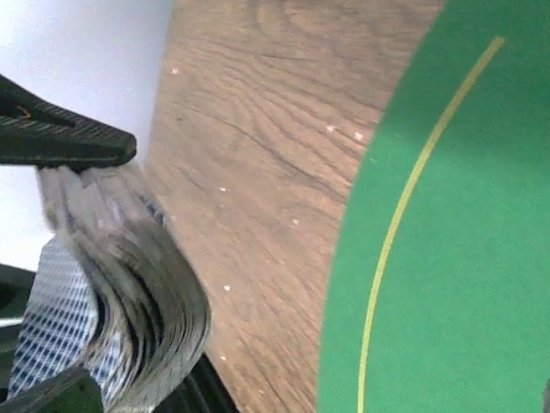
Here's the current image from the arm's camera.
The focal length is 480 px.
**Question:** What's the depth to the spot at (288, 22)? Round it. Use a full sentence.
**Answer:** The image puts the spot at (288, 22) at a depth of 13 inches.

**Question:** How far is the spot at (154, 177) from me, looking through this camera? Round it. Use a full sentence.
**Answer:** The image puts the spot at (154, 177) at a depth of 22 inches.

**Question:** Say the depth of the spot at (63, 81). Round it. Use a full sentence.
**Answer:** The range from the camera to the spot at (63, 81) is 23 inches.

